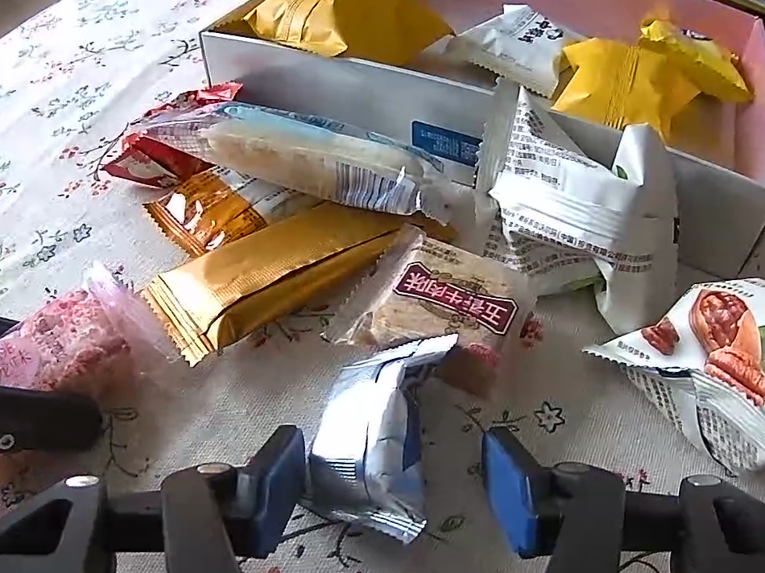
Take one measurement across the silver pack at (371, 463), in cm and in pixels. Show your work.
Real size ≈ 4.2 cm
Edges: (361, 526), (391, 349)
Apparent size = sqrt((391 - 361)^2 + (526 - 349)^2) = 180 px
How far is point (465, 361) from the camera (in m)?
0.17
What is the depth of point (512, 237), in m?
0.19
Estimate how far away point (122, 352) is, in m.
0.17
